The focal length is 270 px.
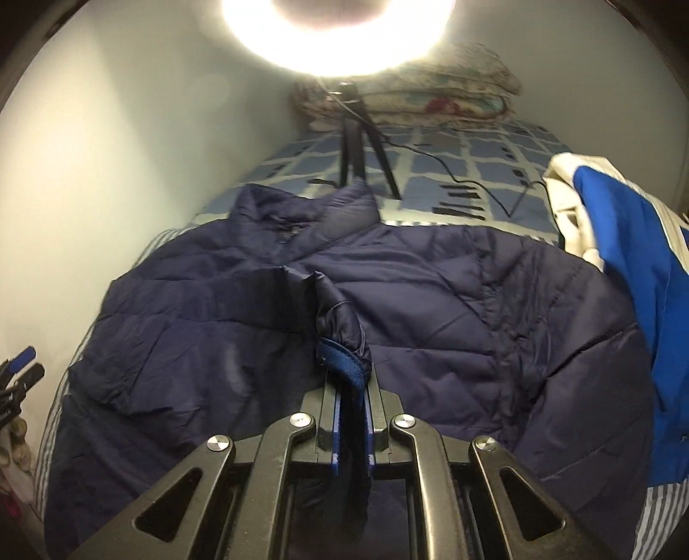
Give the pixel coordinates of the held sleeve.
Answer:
(339, 316)

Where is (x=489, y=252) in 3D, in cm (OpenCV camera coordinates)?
(12.5, -4.0, 20.8)

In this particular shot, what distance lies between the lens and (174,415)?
0.165 metres

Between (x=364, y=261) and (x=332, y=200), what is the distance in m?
0.098

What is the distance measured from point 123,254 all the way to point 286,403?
0.499m

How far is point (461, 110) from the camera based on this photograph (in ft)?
2.077

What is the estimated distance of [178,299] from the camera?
258 mm

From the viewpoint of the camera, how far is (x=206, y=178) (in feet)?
1.884

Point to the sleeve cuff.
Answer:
[345,358]

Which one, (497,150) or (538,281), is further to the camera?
(497,150)

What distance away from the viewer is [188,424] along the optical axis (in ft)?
0.518

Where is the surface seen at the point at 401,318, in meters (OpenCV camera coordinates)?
(0.040, 0.015, 0.194)

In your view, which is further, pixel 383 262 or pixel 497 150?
pixel 497 150

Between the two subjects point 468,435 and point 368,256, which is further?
point 368,256

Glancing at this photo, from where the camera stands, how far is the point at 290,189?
1.456 ft

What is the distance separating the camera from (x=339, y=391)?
0.087 meters

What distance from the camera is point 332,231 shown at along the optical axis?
27.4 centimetres

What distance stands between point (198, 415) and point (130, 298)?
0.753 feet

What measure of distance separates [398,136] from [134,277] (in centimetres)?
70.1
